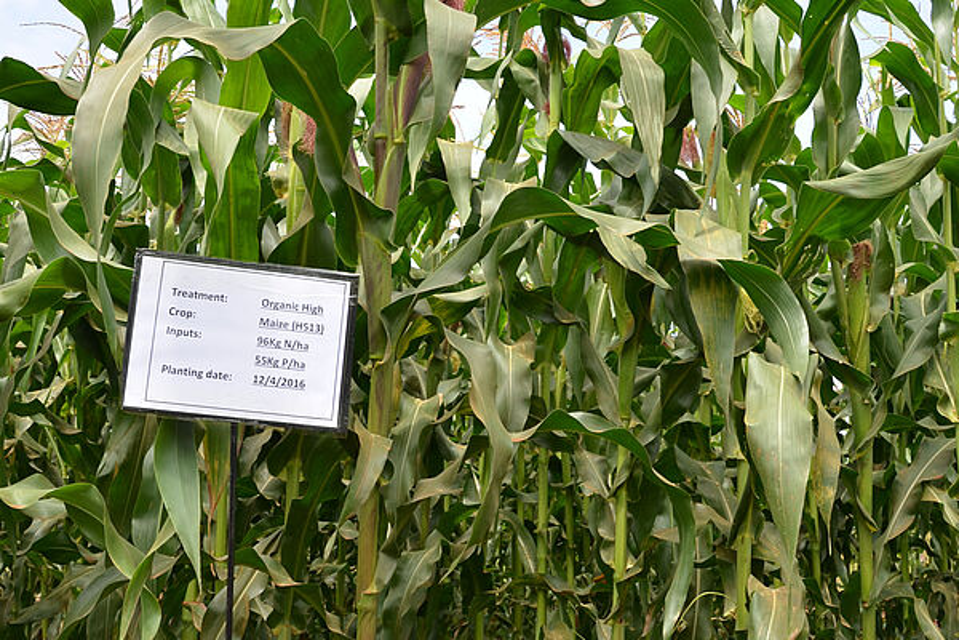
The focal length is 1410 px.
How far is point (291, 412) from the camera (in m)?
1.998
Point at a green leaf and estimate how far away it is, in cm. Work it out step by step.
Position in the image: (330, 130)
Endpoints: (291, 28), (355, 261)
Apparent size = √((355 - 291)² + (261 - 28)²) = 242 px
True size ≈ 34.7 cm
Distance = focal length · true size / apparent size = 1410 · 34.7 / 242 = 202.2 cm
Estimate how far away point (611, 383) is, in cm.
239.9
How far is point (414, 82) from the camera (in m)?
2.204
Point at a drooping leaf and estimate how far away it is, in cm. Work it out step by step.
Position in the image: (117, 96)
Endpoints: (74, 175), (277, 24)
Apparent size = √((277 - 74)² + (175 - 24)²) = 253 px
True size ≈ 31.8 cm
Distance = focal length · true size / apparent size = 1410 · 31.8 / 253 = 177.2 cm
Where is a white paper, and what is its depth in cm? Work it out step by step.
Position in the image: (237, 343)
Endpoints: (131, 330), (344, 356)
Apparent size = √((344 - 131)² + (356 - 330)²) = 215 px
True size ≈ 30.3 cm
Distance = focal length · true size / apparent size = 1410 · 30.3 / 215 = 198.7 cm
